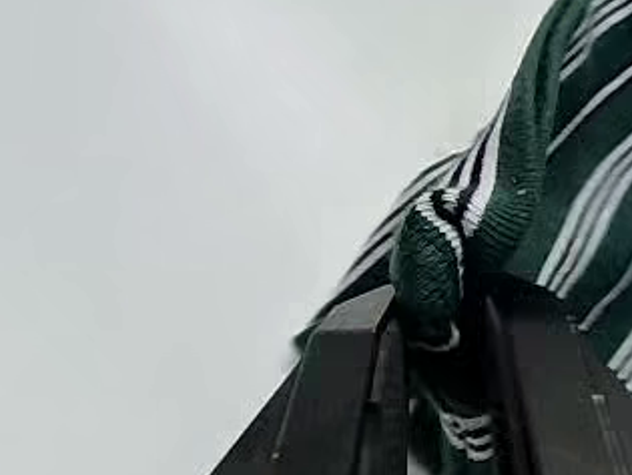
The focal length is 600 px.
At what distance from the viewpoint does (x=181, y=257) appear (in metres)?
0.203

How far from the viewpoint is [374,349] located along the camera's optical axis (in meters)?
0.074

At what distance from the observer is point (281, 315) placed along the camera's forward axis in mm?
187

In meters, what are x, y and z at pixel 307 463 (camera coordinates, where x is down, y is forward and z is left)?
(0.023, 0.061, 0.001)

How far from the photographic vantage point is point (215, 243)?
0.205 m

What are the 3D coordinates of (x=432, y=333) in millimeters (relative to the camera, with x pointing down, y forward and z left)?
(14, 83, -16)

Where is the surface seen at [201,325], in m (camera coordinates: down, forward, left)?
(0.027, 0.188, 0.034)

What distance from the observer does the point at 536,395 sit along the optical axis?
0.203 ft

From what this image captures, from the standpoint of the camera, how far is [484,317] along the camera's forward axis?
0.259ft

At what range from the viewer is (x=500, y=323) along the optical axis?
7.3 cm

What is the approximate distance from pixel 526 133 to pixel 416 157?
12.1 cm

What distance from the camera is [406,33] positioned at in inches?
10.65

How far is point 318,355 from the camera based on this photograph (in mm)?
75
